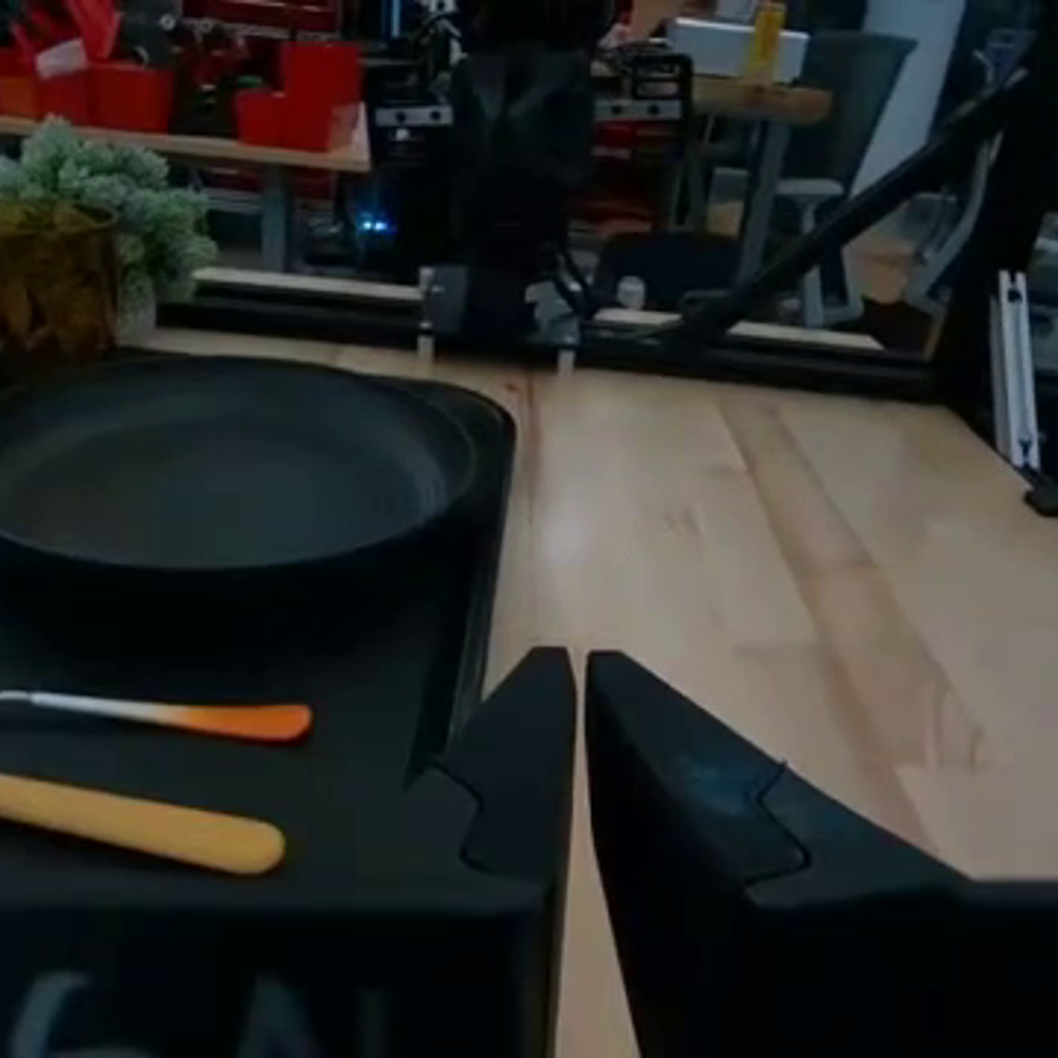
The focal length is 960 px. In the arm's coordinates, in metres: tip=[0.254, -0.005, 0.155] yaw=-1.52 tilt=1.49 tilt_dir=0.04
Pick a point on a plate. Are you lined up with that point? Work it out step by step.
Plate: pixel (201, 465)
Where the gripper would land if lowered straight down: below the picture
Gap right in the picture ≈ -0.161 m
Gap up in the picture ≈ 0.387 m
Picture right, in the arm's axes = (cos(yaw), sin(yaw)) = (cos(-1.52), sin(-1.52)) = (0.051, -0.999)
Picture up, in the arm's axes = (-sin(yaw), cos(yaw)) = (0.999, 0.051)
Move = gap right · picture right + gap up · picture up = -0.161 · (0.051, -0.999) + 0.387 · (0.999, 0.051) = (0.378, 0.181) m
Target = tip + move = (0.254, -0.005) + (0.378, 0.181) = (0.632, 0.176) m
Distance to move = √(0.378² + 0.181²) = 0.419 m
Lined up (within 0.02 m)? 0.419 ≥ 0.02, so no
